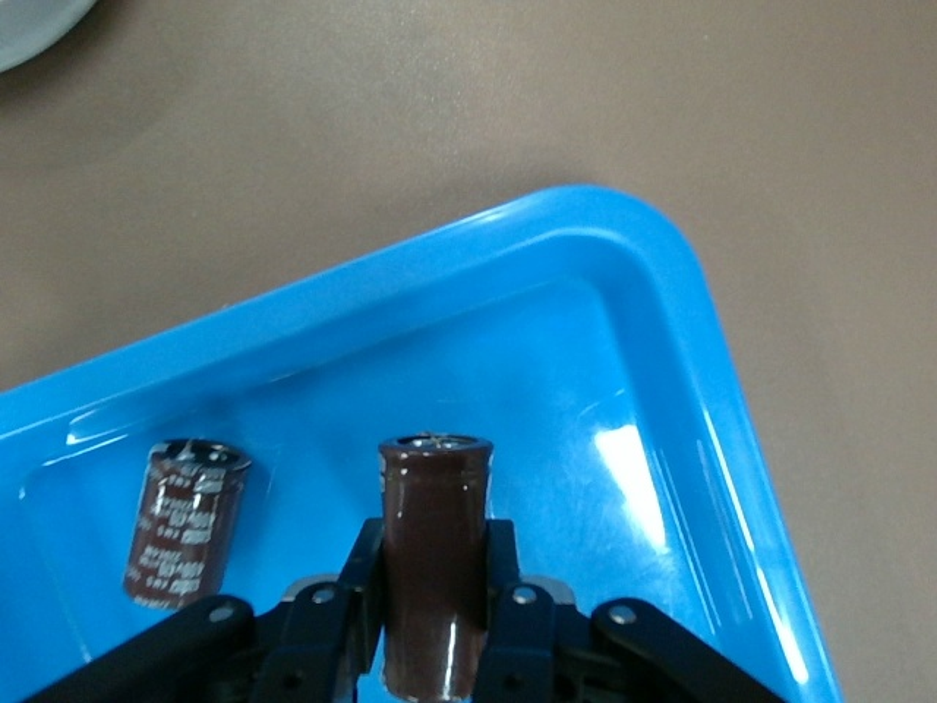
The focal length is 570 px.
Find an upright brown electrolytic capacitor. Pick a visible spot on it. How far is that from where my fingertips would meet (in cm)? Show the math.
Where the fingertips would meet: pixel (437, 572), depth ~ 16.4 cm
Upright brown electrolytic capacitor: pixel (437, 563), depth ~ 13.0 cm
Ahead = object depth - fingertip depth = 13.0 - 16.4 = -3.4 cm
Right of the fingertips ~ 0.2 cm
Down from the fingertips ~ -1.5 cm
Distance = sqrt(ahead**2 + right**2 + down**2) = sqrt((-3.4)**2 + 0.2**2 + (-1.5)**2) = 3.7 cm
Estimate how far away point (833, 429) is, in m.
0.186
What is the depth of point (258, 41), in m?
0.185
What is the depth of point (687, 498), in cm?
18.1
